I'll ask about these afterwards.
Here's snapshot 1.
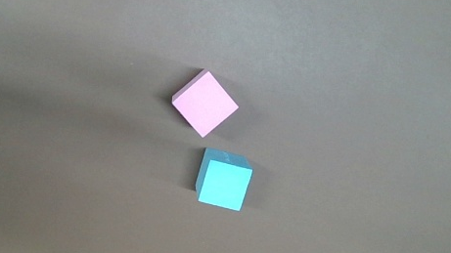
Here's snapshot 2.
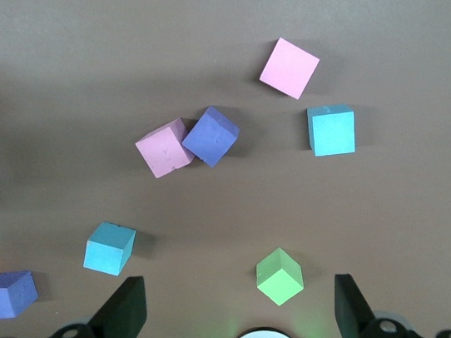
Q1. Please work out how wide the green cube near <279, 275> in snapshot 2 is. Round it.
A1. Approximately 3 inches.

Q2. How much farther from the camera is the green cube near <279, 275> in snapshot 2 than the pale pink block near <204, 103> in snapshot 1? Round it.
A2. 3 inches.

